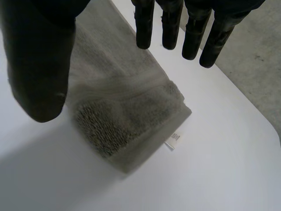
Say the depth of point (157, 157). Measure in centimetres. I'd say 21.1 centimetres.
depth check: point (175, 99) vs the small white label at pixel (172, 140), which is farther I think point (175, 99).
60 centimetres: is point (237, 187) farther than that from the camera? No.
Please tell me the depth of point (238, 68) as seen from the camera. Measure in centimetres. 59.3 centimetres or so.
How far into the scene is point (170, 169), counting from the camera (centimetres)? Estimated at 21.1 centimetres.
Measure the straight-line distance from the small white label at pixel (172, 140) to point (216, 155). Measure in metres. It comes to 0.094 metres.
